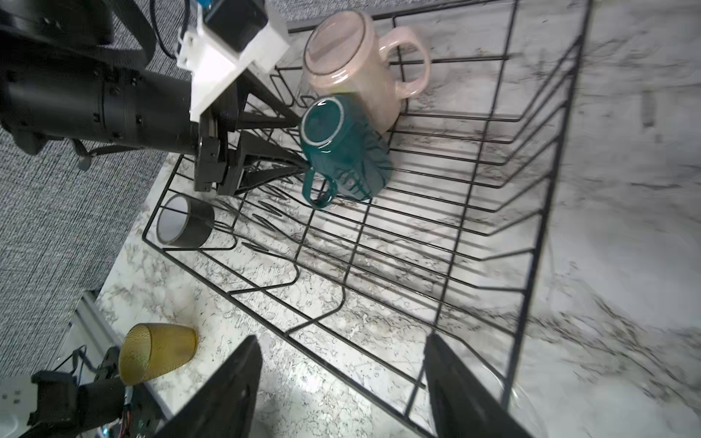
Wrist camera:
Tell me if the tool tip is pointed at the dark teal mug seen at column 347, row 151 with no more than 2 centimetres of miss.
No
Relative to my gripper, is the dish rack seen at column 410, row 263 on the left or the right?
Right.
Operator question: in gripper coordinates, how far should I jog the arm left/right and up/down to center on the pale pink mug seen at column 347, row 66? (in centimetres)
You'd move 0.3 centimetres right and 10.1 centimetres up.
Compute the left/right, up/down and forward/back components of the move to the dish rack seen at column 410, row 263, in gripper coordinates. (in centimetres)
It's 7.5 centimetres right, 8.3 centimetres down and 16.0 centimetres forward in the gripper's frame.
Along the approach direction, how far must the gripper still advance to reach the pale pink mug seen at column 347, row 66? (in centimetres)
Around 22.3 centimetres to go.
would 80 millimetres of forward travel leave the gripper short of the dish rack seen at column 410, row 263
Yes
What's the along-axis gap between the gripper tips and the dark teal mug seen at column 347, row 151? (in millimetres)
156 millimetres in the pointing direction.
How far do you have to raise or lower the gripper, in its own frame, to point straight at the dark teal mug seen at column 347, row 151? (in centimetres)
Move the gripper 3.6 centimetres up.
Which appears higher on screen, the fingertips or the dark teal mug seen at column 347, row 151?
The dark teal mug seen at column 347, row 151 is higher in the picture.
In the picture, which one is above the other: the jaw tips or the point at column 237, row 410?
The jaw tips appear above the point at column 237, row 410 in the picture.
